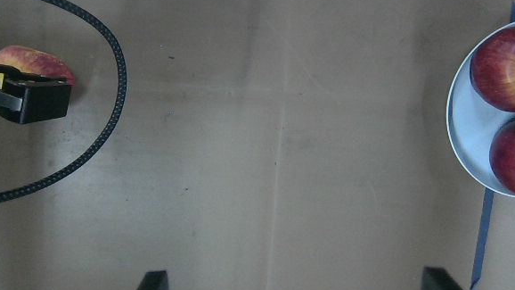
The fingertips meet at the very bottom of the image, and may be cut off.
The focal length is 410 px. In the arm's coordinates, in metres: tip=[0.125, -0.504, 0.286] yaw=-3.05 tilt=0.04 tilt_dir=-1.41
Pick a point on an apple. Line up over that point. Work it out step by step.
Apple: at (508, 62)
Spot straight below the gripper: (276, 166)
Gap right in the image ≈ 0.203 m
Gap up in the image ≈ 0.100 m
Image right, in the arm's axes = (cos(yaw), sin(yaw)) = (cos(-3.05), sin(-3.05)) = (-0.996, -0.091)
Image up, in the arm's axes = (-sin(yaw), cos(yaw)) = (0.091, -0.996)
Move = gap right · image right + gap up · image up = 0.203 · (-0.996, -0.091) + 0.100 · (0.091, -0.996) = (-0.193, -0.118) m
Goal = tip + move = (0.125, -0.504) + (-0.193, -0.118) = (-0.068, -0.622) m
Length of the move = √((-0.193)² + (-0.118)²) = 0.226 m
Already lined up (within 0.02 m)? 0.226 ≥ 0.02, so no
